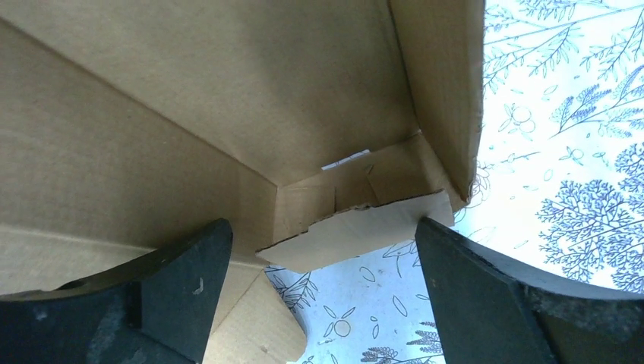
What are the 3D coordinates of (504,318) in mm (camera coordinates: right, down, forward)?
(42, 31, 77)

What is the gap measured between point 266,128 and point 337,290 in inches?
3.96

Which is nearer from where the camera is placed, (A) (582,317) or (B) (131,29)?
(A) (582,317)

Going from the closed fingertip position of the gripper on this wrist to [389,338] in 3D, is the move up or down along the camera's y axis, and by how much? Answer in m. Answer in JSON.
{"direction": "down", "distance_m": 0.067}

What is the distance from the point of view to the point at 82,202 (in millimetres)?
95

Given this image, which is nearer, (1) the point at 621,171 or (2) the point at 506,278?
(2) the point at 506,278

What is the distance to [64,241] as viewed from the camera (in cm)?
9.0

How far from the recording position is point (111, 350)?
6.8 centimetres

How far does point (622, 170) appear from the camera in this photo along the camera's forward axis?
177 mm

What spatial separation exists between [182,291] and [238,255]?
62 millimetres

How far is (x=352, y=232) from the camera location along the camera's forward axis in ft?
0.48

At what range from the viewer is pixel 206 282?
0.12m

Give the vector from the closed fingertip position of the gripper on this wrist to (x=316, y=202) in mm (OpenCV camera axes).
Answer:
(-4, -8, 45)

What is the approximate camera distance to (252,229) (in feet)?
0.57

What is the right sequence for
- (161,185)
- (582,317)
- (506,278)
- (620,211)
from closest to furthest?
(582,317), (506,278), (161,185), (620,211)

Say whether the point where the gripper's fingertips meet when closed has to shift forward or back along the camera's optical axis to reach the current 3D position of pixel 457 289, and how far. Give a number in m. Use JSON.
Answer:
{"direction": "back", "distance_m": 0.045}

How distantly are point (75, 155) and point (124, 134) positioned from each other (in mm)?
18

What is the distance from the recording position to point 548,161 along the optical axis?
7.21 inches

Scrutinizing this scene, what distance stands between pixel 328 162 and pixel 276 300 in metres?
0.09

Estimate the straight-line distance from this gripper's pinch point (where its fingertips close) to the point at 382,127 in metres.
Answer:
0.06

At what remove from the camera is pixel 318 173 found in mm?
199

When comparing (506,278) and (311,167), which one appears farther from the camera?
(311,167)

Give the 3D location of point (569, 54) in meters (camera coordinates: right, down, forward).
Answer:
(0.143, -0.076, 0.189)

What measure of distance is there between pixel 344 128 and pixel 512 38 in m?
0.12

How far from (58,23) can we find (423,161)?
0.16 metres

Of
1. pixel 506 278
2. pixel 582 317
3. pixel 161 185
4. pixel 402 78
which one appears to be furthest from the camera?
pixel 402 78

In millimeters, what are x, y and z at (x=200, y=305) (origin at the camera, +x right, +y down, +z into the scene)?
(-43, 42, 113)
